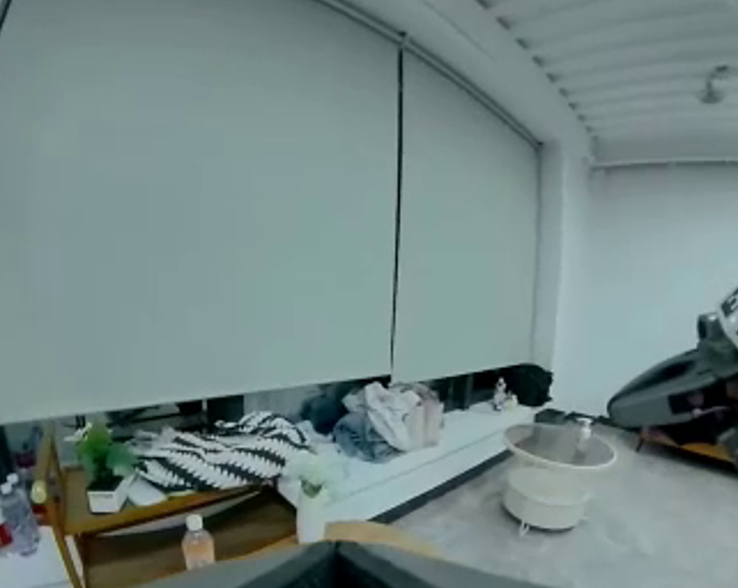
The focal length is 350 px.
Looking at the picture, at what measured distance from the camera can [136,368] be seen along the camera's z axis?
0.98 m

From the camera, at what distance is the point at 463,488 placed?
1956 mm

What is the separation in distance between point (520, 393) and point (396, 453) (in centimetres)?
150.2

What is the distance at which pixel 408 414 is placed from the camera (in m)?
1.62

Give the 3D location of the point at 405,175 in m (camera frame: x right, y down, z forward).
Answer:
(0.193, -0.619, 1.839)

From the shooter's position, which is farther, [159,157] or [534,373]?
[534,373]

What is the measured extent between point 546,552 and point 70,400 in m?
2.10

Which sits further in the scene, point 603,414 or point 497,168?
point 603,414

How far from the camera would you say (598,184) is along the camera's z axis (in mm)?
3480

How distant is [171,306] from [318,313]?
608 millimetres

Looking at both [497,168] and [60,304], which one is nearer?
[60,304]

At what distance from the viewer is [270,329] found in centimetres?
132.3

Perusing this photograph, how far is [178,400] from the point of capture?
1.06m

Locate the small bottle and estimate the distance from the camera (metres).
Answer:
[196,540], 0.524 metres

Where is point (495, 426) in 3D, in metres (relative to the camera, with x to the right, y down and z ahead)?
(0.879, 0.865, 2.195)

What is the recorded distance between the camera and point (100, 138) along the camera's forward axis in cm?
92.1

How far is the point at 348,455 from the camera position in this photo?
1509mm

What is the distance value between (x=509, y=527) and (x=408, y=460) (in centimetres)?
69.5
